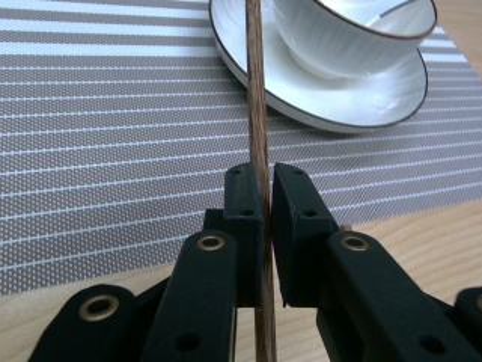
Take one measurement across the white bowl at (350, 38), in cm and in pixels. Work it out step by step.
True size ~ 8.8 cm
Opposite edges: (283, 39), (422, 39)
Size in the image = 422 - 283 = 139 px
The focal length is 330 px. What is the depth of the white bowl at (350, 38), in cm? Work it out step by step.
Distance from the camera = focal length * true size / size in the image = 330 * 8.8 / 139 = 20.9 cm
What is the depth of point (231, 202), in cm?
8.4
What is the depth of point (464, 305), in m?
0.058
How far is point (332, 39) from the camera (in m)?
0.204
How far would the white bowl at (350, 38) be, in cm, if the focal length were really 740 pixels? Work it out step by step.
Distance from the camera = focal length * true size / size in the image = 740 * 8.8 / 139 = 46.8 cm
